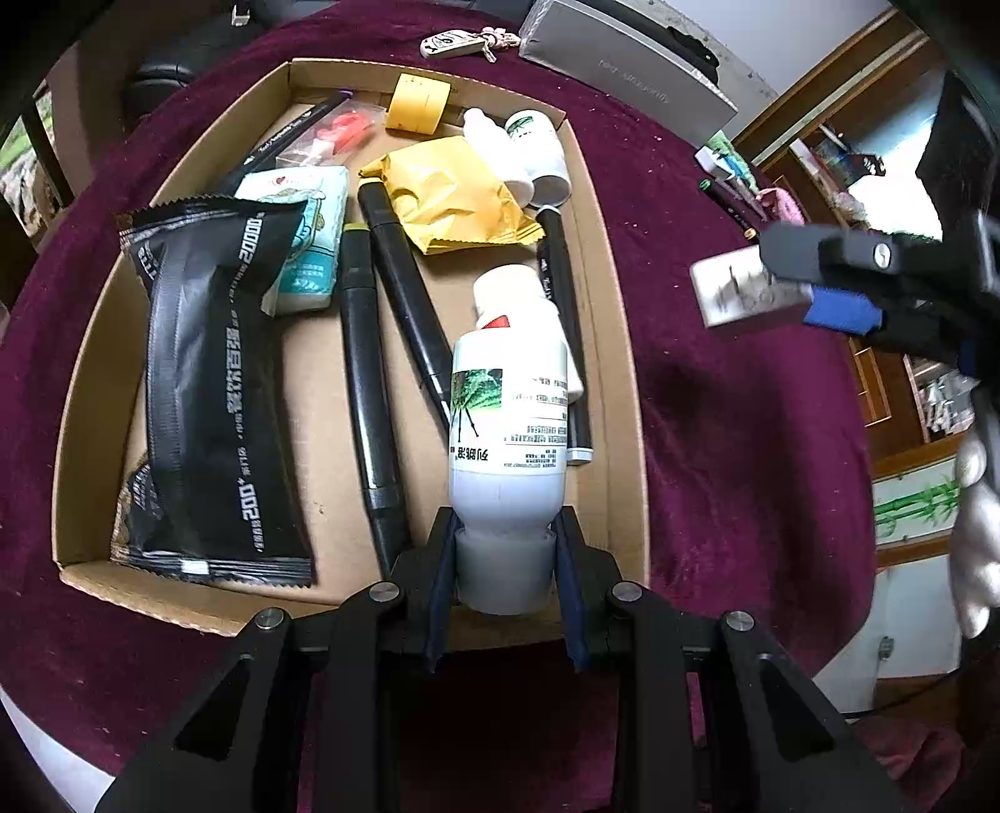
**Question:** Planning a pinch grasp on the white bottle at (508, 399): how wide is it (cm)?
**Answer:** The width of the white bottle at (508, 399) is 3.1 centimetres.

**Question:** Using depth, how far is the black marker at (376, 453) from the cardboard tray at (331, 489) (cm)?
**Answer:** The estimated distance from the cardboard tray at (331, 489) to the black marker at (376, 453) is 2.3 centimetres.

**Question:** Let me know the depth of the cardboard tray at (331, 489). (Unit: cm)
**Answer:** The range from the camera to the cardboard tray at (331, 489) is 12.3 centimetres.

